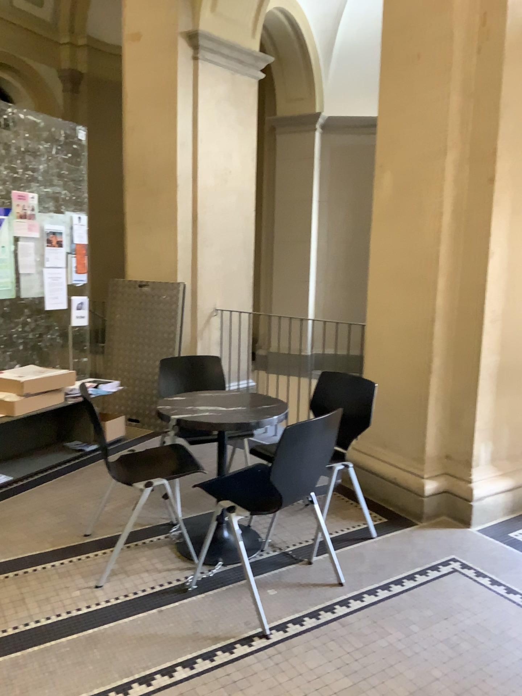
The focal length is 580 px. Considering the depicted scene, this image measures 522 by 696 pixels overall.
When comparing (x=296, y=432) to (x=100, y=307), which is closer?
(x=296, y=432)

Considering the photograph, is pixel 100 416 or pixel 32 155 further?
pixel 100 416

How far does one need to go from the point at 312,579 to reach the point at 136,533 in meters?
0.94

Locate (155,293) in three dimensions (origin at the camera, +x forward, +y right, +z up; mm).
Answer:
(4816, -887, 433)

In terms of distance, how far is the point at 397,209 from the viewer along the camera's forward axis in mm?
3377

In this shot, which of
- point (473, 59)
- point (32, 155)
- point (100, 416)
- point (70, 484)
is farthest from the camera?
point (100, 416)

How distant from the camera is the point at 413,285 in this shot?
11.0 feet

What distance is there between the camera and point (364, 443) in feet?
11.9

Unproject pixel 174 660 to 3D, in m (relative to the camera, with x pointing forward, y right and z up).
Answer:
(2.06, -0.31, -1.11)

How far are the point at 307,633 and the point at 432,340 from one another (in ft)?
5.68

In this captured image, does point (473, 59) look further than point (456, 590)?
Yes

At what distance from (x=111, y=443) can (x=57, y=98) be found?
258 centimetres

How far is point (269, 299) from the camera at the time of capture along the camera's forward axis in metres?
4.94

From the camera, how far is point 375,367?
358 centimetres

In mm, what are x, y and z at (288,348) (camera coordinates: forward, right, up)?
(4629, 208, -16)

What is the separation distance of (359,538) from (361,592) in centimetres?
54

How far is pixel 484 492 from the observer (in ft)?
10.7

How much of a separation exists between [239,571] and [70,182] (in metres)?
3.11

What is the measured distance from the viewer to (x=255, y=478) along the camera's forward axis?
99.6 inches

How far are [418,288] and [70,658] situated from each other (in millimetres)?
2489

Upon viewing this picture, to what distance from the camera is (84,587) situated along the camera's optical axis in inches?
97.9

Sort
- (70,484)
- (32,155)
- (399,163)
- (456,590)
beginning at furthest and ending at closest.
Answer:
(32,155) > (70,484) > (399,163) > (456,590)

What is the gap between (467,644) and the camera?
2.19 meters
